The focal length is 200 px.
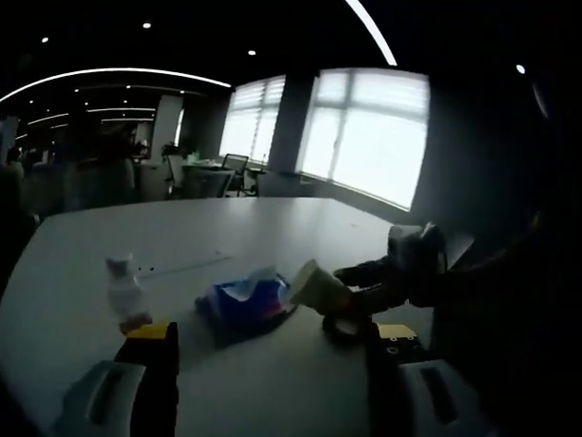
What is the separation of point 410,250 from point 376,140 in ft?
7.30

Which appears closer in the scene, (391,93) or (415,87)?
(415,87)

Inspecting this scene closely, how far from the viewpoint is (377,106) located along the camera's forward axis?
6.306 ft

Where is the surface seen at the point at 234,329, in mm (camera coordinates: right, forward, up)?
(-96, 290, -190)

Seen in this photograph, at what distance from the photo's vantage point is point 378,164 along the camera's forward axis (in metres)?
2.08

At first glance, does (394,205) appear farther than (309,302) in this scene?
Yes

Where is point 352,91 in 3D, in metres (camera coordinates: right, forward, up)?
(0.823, 2.083, 1.672)

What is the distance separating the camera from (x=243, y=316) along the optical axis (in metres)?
0.30

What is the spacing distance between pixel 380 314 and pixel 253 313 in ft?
0.98

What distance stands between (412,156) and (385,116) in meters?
0.57

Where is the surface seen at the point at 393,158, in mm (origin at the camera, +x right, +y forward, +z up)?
(1160, 1926, 684)

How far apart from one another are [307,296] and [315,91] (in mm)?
3016

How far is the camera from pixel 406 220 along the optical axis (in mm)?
1897

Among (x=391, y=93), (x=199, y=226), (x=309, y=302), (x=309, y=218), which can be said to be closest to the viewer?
(x=309, y=302)

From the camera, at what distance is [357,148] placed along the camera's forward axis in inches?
87.74

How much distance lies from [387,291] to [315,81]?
305.8 centimetres

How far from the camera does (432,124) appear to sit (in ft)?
4.89

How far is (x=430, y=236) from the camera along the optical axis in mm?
210

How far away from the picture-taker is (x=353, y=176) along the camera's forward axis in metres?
2.34

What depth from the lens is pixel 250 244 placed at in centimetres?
58.2

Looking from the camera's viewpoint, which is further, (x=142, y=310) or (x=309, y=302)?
(x=309, y=302)

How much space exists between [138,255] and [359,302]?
530 mm

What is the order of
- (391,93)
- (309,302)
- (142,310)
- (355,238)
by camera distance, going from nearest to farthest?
(142,310), (309,302), (355,238), (391,93)
